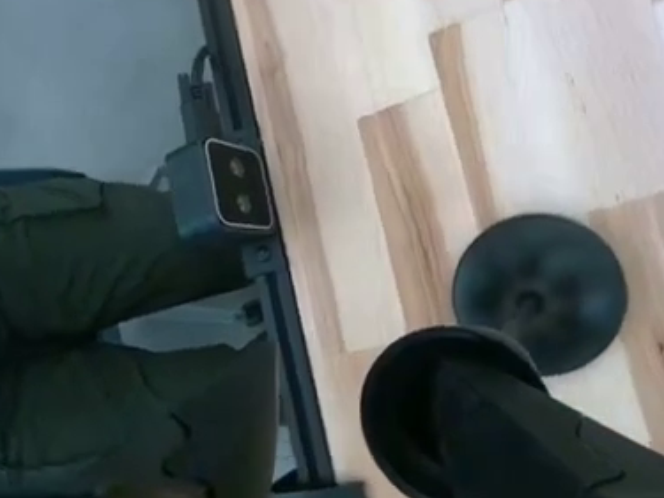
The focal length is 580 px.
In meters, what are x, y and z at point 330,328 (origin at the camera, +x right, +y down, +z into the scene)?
(-0.001, 0.036, 0.261)

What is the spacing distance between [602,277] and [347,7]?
0.508ft

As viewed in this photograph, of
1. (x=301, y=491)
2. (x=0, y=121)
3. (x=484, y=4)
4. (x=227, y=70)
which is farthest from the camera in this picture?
(x=0, y=121)

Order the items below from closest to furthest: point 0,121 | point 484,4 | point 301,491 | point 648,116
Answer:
point 648,116, point 484,4, point 301,491, point 0,121

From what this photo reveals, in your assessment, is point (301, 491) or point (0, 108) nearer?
point (301, 491)

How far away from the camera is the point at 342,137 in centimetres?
26.0

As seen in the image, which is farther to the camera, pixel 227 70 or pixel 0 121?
pixel 0 121

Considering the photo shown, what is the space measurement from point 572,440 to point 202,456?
42mm

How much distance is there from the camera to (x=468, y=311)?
22.1 cm

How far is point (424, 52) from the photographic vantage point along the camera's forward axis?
0.810 feet

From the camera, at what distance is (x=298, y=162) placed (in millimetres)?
268

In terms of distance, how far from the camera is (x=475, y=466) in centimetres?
8.2

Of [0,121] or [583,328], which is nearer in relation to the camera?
[583,328]

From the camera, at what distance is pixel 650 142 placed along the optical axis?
0.22 meters

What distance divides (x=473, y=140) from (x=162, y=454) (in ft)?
0.67

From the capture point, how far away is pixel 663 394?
8.39 inches

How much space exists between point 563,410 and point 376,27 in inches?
8.41

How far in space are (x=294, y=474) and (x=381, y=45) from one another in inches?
7.70

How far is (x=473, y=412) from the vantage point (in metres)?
0.08

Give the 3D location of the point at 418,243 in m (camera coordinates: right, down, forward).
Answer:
(0.036, -0.002, 0.247)

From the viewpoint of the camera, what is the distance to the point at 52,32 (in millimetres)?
1160

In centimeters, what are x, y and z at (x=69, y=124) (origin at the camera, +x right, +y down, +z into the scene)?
(-51.9, -24.5, 112.9)

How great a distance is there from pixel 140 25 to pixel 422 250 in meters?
1.00
